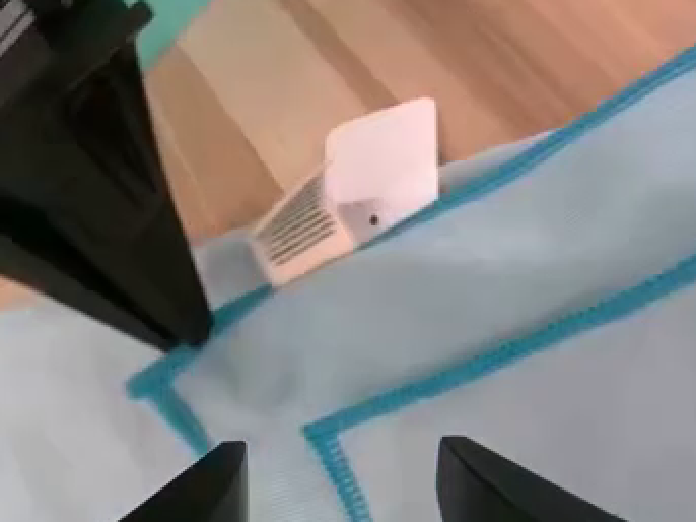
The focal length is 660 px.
For alignment with the light blue towel located at <617, 317>, how should the TCP move sideways and vertically in the tool frame? Tell me briefly.

Shift 7.3 centimeters to the right and 0.9 centimeters up.

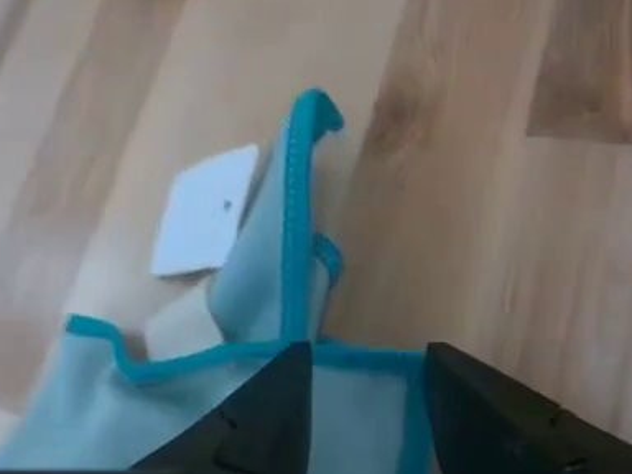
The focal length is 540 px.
For alignment with the white tag located at <211, 185>, how should the TCP move sideways and vertically in the tool frame? Tell me briefly.

Shift 4.5 centimeters to the left and 2.1 centimeters up.

